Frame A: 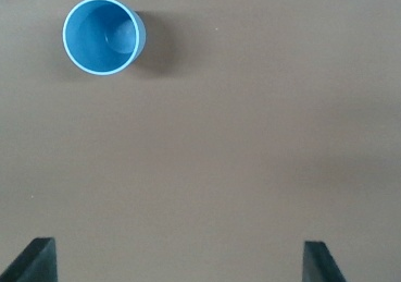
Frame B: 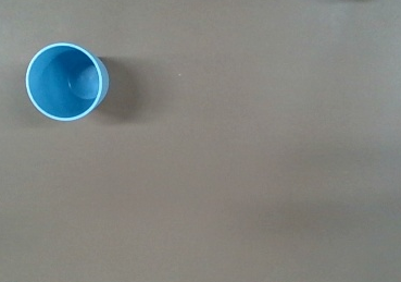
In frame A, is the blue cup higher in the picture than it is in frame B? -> Yes
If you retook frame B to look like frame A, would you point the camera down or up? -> Down
